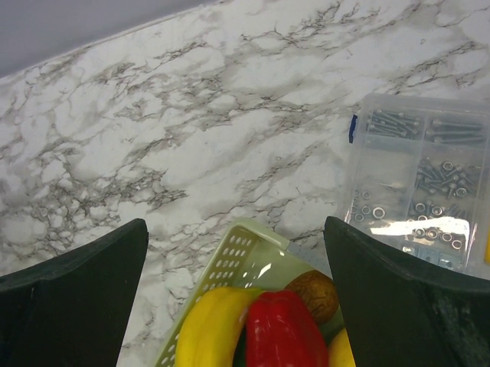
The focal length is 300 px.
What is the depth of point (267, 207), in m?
0.390
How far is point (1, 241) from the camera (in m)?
0.549
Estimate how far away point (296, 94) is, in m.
0.412
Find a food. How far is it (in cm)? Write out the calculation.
Position in the image: (277, 332)
Edges: (246, 328), (318, 328)
Span in pixels = 318 - 246 = 72 px
True span ≈ 6.4 cm
Distance from the camera = focal length × true span / span in pixels = 300 × 6.4 / 72 = 26.7 cm
